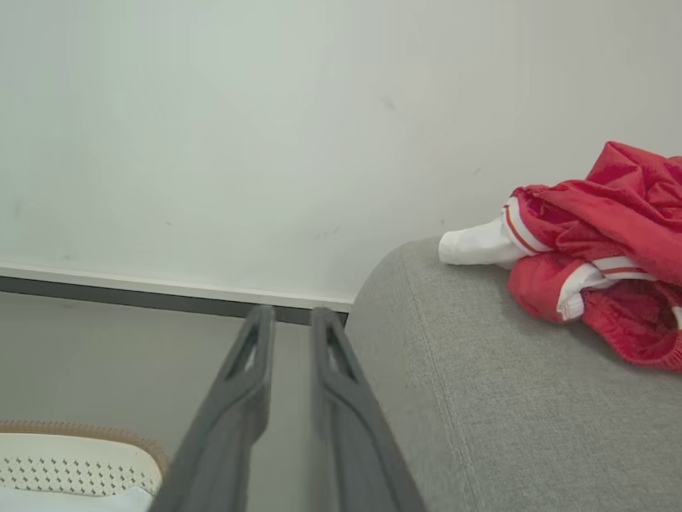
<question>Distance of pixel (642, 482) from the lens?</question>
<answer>21.7 cm</answer>
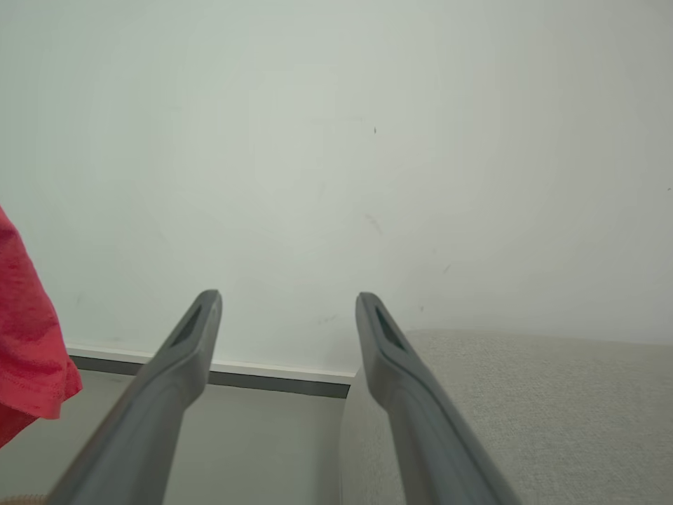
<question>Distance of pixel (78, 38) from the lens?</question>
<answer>55.4 cm</answer>
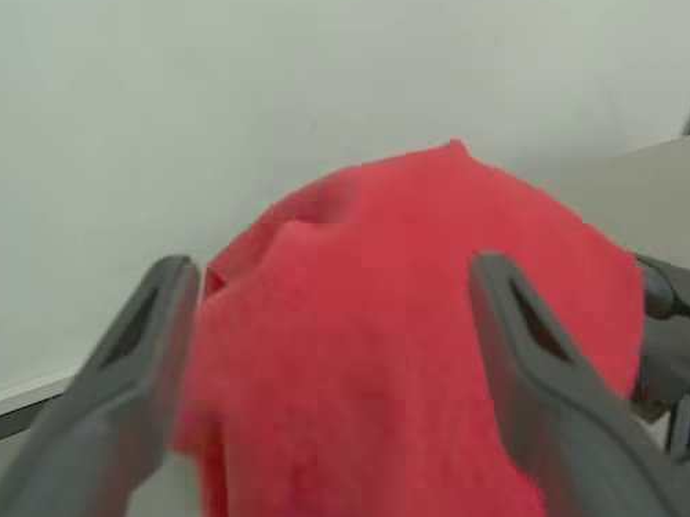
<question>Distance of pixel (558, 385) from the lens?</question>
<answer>8.2 cm</answer>
